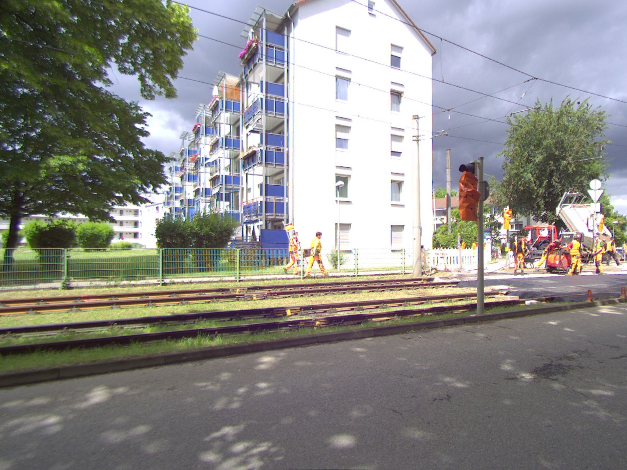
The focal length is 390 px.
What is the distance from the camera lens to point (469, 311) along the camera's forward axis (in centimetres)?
827

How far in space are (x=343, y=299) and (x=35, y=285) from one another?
854 centimetres

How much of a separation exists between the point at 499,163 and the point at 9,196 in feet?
169

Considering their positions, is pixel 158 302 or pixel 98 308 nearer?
pixel 98 308

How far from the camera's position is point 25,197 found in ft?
48.8

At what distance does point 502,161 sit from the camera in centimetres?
5051

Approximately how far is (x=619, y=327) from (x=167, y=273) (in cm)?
1335

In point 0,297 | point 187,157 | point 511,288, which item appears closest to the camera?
point 0,297

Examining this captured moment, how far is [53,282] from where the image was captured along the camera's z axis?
11.5 m

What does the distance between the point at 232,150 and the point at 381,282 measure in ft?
70.7

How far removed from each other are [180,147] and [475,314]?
44005 millimetres

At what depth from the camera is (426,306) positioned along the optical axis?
870 centimetres

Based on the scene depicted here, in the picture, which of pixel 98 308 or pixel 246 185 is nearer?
pixel 98 308

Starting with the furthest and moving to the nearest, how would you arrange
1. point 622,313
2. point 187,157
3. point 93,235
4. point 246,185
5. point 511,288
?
1. point 187,157
2. point 93,235
3. point 246,185
4. point 511,288
5. point 622,313

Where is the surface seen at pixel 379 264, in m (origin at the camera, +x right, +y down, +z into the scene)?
(3.32, 1.44, 19.11)

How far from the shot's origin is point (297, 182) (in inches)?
832

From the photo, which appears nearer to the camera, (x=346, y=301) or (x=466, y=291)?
(x=346, y=301)

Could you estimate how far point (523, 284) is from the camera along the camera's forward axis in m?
12.7

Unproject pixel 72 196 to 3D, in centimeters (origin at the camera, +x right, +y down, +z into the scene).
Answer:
(-838, -128, 1388)

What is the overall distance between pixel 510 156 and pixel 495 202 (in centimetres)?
668

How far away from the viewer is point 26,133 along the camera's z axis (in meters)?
13.8

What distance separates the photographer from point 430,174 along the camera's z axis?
84.1 ft

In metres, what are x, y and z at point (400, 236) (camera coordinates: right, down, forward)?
(5.57, 0.12, 24.49)
